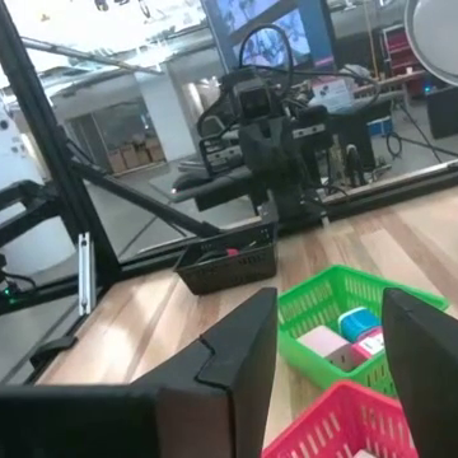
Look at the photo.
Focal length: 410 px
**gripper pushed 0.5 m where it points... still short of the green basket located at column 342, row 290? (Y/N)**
N.

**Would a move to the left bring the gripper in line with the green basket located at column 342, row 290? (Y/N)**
N.

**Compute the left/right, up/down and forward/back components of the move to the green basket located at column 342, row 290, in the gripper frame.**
Right: 0.044 m, down: 0.157 m and forward: 0.293 m.

